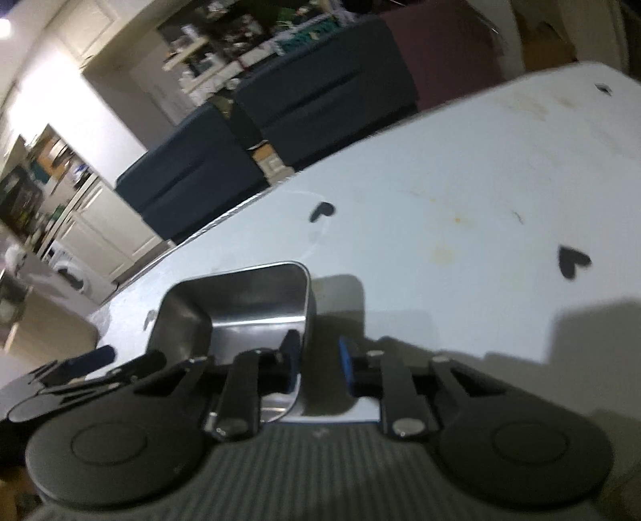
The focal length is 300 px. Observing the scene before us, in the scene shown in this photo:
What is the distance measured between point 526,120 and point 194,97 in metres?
1.754

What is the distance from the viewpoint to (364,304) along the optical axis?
0.195 metres

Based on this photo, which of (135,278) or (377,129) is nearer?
(135,278)

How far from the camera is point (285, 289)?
0.188 meters

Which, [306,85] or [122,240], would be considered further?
[122,240]

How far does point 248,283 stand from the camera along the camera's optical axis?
18.9cm

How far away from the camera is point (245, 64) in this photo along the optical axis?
130.1cm

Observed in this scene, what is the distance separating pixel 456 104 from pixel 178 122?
2.117m

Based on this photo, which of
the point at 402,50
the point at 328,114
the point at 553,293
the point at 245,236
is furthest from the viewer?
the point at 402,50

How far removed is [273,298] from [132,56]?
2.249m

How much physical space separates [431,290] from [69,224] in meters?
2.634

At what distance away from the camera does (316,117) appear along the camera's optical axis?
0.578 m

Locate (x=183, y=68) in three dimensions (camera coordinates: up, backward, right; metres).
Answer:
(1.224, -1.332, -0.834)

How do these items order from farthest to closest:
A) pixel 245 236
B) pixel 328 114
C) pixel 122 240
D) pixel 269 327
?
pixel 122 240 > pixel 328 114 > pixel 245 236 > pixel 269 327

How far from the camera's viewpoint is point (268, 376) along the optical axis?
0.089 metres

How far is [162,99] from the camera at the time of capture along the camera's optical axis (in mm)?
1624

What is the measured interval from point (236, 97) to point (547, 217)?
58.2 cm

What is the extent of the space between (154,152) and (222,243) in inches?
18.04

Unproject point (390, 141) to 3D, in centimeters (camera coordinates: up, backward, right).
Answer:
(13.6, -28.2, 7.0)

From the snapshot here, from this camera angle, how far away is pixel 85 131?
126.1 cm

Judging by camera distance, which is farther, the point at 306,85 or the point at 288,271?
the point at 306,85

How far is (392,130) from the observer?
11.48 inches

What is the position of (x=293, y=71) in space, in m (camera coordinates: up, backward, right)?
(0.406, -0.501, -0.059)
